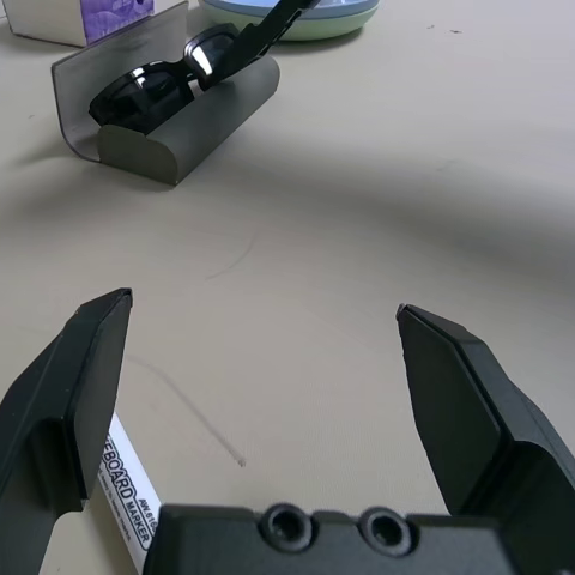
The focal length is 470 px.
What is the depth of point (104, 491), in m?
0.145
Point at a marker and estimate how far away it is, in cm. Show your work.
Pixel: (132, 497)
Edges: (107, 501), (151, 484)
Span in the image = √((151 − 107)² + (501 − 484)²) = 47 px
True span ≈ 1.4 cm
Depth = focal length × true span / span in the image = 470 × 1.4 / 47 = 14.0 cm
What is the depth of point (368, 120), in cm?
33.2
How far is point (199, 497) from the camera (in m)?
0.151
